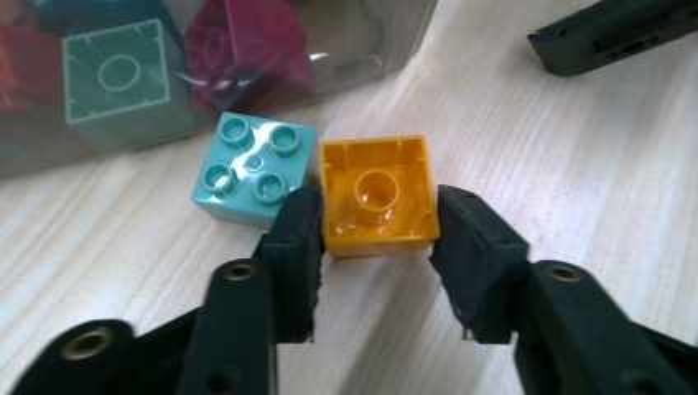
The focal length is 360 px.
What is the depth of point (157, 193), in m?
0.128
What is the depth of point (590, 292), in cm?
6.3
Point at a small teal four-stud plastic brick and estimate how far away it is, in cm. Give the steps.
Position in the image: (255, 163)
Opposite edges: (236, 221), (270, 121)
Apparent size = √((270 - 236)² + (221 - 121)²) = 106 px
True size ≈ 3.4 cm
Distance from the camera = focal length · true size / apparent size = 360 · 3.4 / 106 = 11.5 cm
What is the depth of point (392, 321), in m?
0.112
